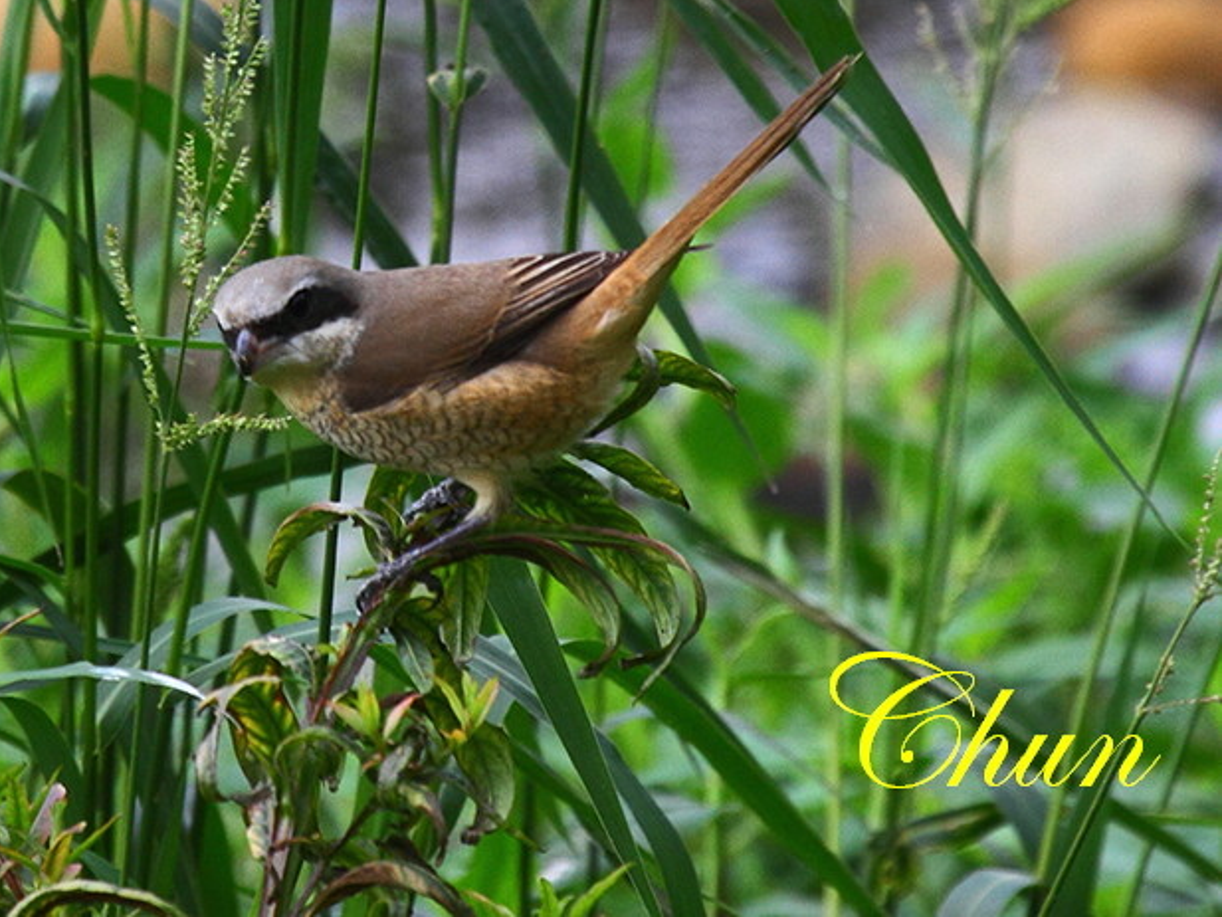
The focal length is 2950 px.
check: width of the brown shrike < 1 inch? Nope
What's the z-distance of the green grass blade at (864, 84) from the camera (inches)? Around 27.9 inches
